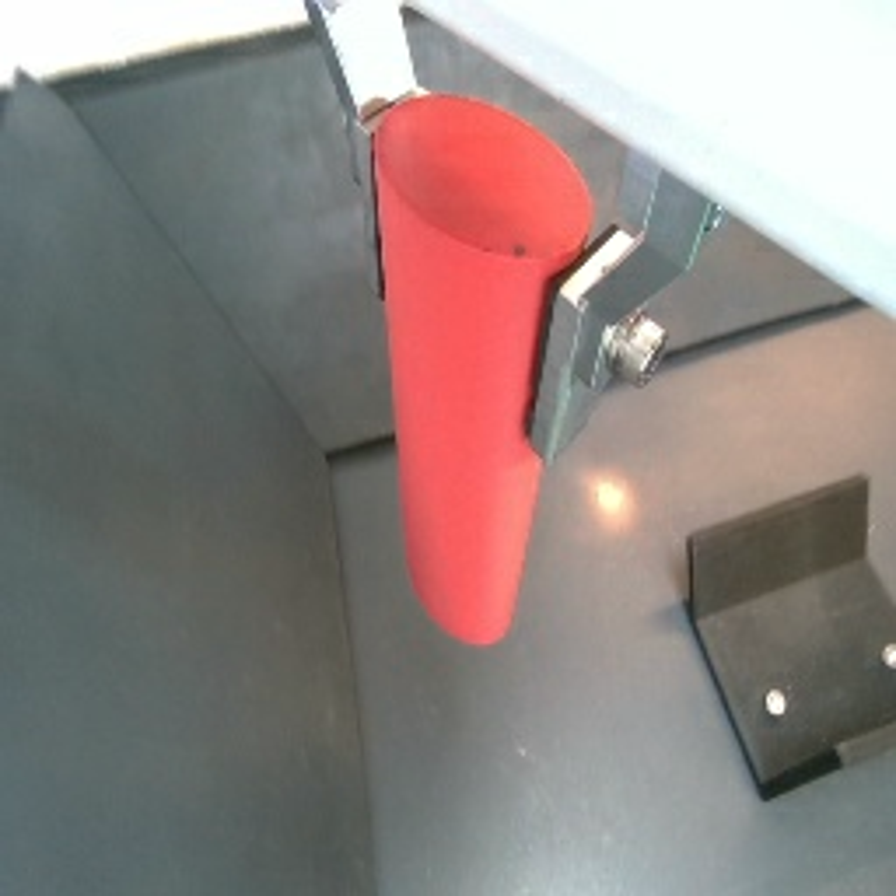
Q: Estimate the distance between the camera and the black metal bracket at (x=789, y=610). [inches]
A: 13
